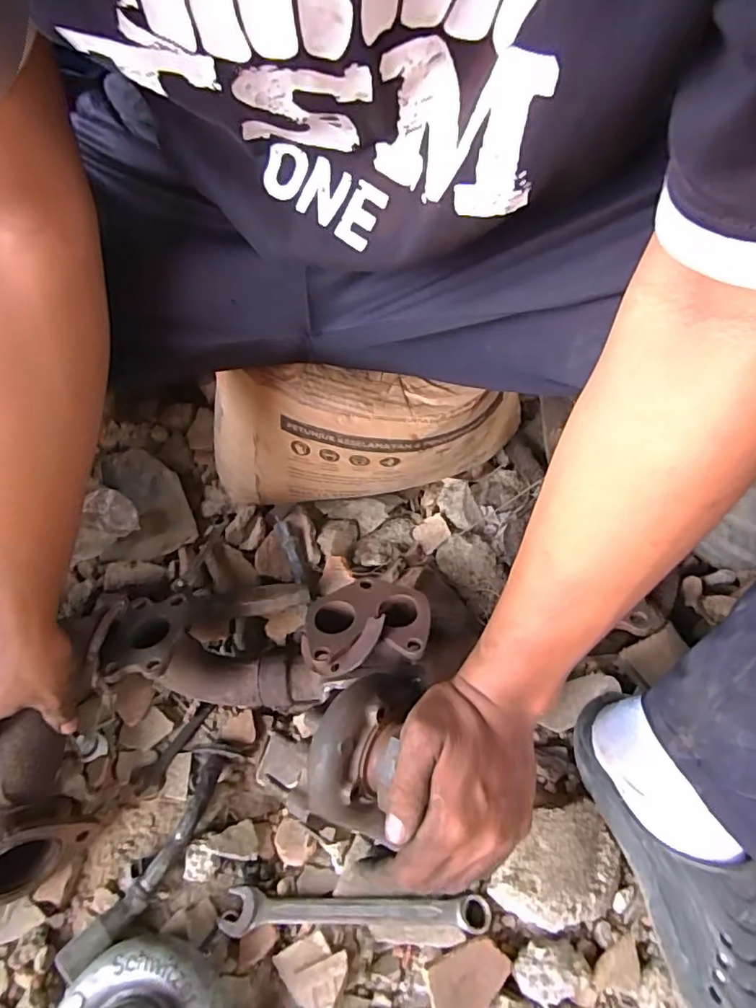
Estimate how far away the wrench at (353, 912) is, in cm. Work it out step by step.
Opposite edges: (224, 914), (492, 914)
Real size parallel to the image plane ≈ 20.9 cm
Size in the image = 492 − 224 = 268 px
Focal length ≈ 550 px
Distance from the camera = focal length × real size ÷ size in the image = 550 × 20.9 ÷ 268 = 42.9 cm
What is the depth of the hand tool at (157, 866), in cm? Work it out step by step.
Opposite edges: (225, 749), (65, 983)
Real size parallel to the image plane ≈ 23.9 cm
Size in the image = √((225 − 65)² + (983 − 749)²) = 283 px
Distance from the camera = focal length × real size ÷ size in the image = 550 × 23.9 ÷ 283 = 46.4 cm
